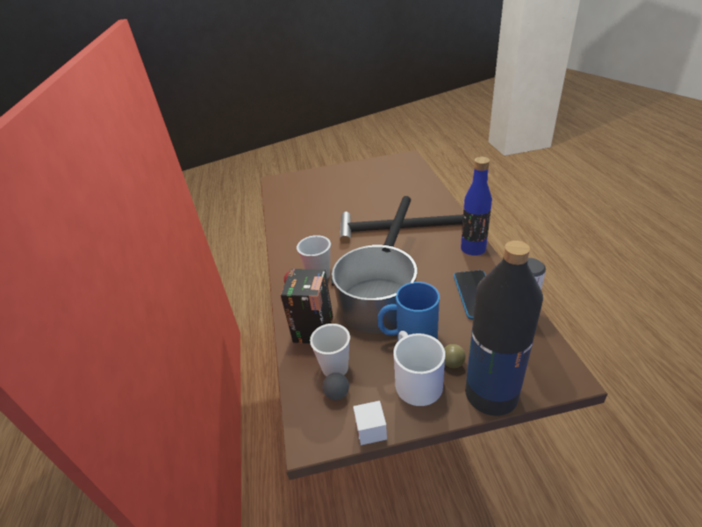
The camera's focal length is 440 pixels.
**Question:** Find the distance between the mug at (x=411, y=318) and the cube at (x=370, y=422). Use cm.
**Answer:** The distance is about 19.3cm.

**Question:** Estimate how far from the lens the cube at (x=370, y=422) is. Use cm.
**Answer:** That's 68.8cm.

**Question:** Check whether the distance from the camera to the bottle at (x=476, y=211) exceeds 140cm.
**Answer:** no

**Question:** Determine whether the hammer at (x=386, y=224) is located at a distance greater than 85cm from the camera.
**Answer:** yes

